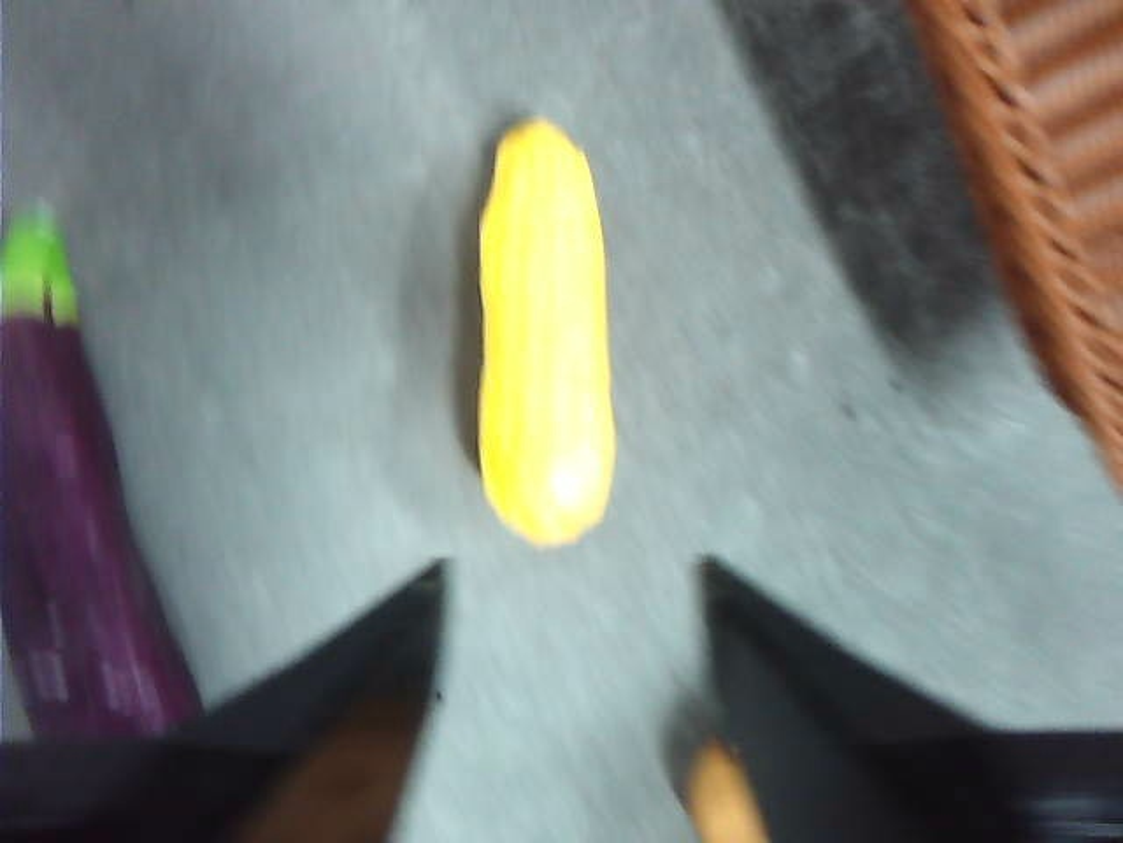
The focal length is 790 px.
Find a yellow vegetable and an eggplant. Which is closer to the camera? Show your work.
Yellow vegetable: pixel (546, 336), depth ≈ 24.3 cm
Eggplant: pixel (79, 547), depth ≈ 21.7 cm
Compare the depths: 21.7 < 24.3
Closer: eggplant
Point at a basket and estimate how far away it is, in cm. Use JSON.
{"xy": [1044, 195], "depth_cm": 25.5}
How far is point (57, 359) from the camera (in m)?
0.226
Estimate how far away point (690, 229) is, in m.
0.310
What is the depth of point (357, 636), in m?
0.101
